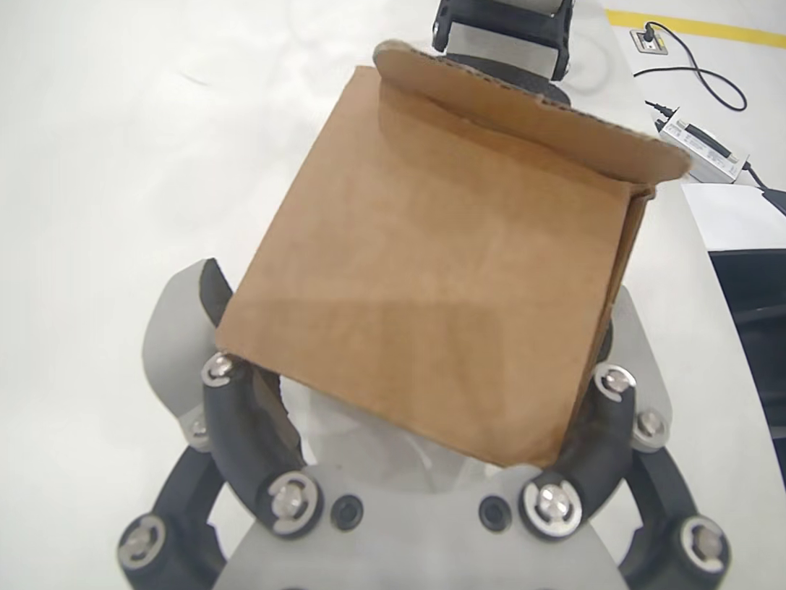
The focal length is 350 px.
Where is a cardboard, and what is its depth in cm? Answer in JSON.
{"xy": [435, 271], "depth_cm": 8.4}
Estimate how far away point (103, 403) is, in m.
0.134
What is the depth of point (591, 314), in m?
0.085
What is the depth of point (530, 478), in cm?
6.1
